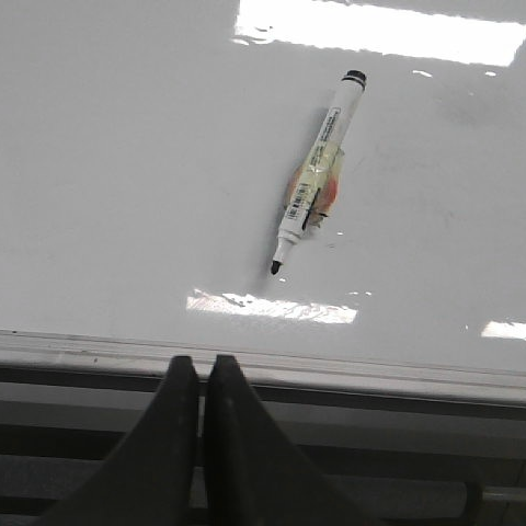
Prompt: Need the left-right offset of the marker at column 316, row 186 wrt the fingertips. Tell me briefly.
Response: Just about 69 mm right.

Prompt: Give me the depth of the marker at column 316, row 186. Tell me briefly.
Response: The depth is 319 mm.

